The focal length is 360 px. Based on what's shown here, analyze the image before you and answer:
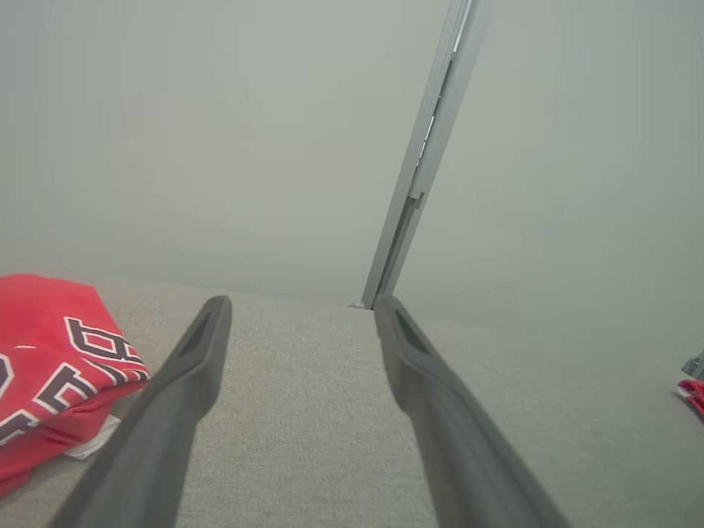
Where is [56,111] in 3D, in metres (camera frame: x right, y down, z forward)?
(-0.484, -0.254, 0.541)

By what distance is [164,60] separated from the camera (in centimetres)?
55.7

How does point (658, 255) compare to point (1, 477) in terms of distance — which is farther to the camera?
point (658, 255)

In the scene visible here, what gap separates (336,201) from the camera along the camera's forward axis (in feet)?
2.318

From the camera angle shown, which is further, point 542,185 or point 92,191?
point 542,185

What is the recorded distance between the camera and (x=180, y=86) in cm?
57.6

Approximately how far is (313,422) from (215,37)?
1.958ft

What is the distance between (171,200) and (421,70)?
0.501m

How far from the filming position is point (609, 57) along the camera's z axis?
70.3cm

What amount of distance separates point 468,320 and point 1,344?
33.11 inches

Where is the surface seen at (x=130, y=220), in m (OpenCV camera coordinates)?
(-0.410, -0.082, 0.632)

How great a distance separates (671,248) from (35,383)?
1.133 meters

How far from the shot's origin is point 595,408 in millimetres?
400

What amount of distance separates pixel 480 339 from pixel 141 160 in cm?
61.8

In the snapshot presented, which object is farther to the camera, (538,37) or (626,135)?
(626,135)

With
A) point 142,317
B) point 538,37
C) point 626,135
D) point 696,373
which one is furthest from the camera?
point 696,373

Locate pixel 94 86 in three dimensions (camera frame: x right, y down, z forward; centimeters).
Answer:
(-41.5, -29.0, 54.4)

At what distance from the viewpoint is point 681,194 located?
0.825 meters

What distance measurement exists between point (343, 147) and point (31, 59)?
52.6 centimetres

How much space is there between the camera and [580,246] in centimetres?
83.8

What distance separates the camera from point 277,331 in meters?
0.376

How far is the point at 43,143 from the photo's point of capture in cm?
55.2

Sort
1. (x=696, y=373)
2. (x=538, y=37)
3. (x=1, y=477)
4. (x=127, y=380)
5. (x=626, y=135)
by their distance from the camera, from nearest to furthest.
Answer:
(x=1, y=477)
(x=127, y=380)
(x=538, y=37)
(x=626, y=135)
(x=696, y=373)
